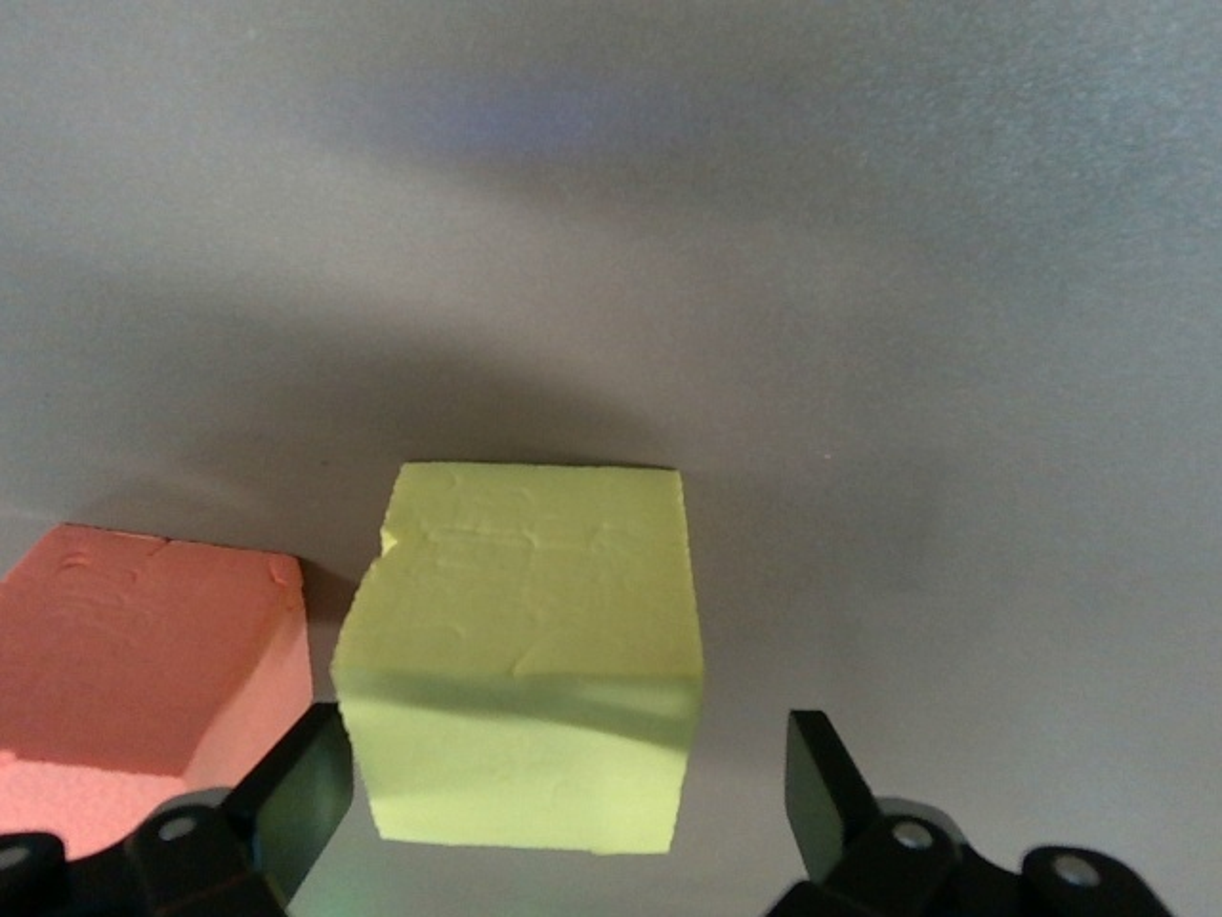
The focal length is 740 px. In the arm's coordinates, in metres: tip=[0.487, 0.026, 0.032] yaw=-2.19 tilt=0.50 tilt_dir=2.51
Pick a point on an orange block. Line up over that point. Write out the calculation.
Orange block: at (155, 658)
Spot straight below the gripper: (570, 746)
Offset right in the picture ≈ -0.088 m
Offset up in the picture ≈ 0.023 m
Picture right, in the arm's axes = (cos(yaw), sin(yaw)) = (cos(-2.19), sin(-2.19)) = (-0.580, -0.814)
Picture up, in the arm's axes = (-sin(yaw), cos(yaw)) = (0.814, -0.580)
Move = offset right × picture right + offset up × picture up = -0.088 × (-0.580, -0.814) + 0.023 × (0.814, -0.580) = (0.070, 0.058) m
Target = tip + move = (0.487, 0.026) + (0.070, 0.058) = (0.557, 0.084) m
Length of the move = √(0.070² + 0.058²) = 0.091 m
Lined up before the move (within 0.02 m)? 0.091 ≥ 0.02, so no
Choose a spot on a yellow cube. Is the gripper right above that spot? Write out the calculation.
Yellow cube: at (520, 669)
Spot straight below the gripper: (570, 746)
Offset right in the picture ≈ -0.006 m
Offset up in the picture ≈ 0.046 m
Picture right, in the arm's axes = (cos(yaw), sin(yaw)) = (cos(-2.19), sin(-2.19)) = (-0.580, -0.814)
Picture up, in the arm's axes = (-sin(yaw), cos(yaw)) = (0.814, -0.580)
Move = offset right × picture right + offset up × picture up = -0.006 × (-0.580, -0.814) + 0.046 × (0.814, -0.580) = (0.041, -0.022) m
Target = tip + move = (0.487, 0.026) + (0.041, -0.022) = (0.528, 0.004) m
Length of the move = √(0.041² + (-0.022)²) = 0.047 m
Lined up (within 0.02 m)? 0.047 ≥ 0.02, so no
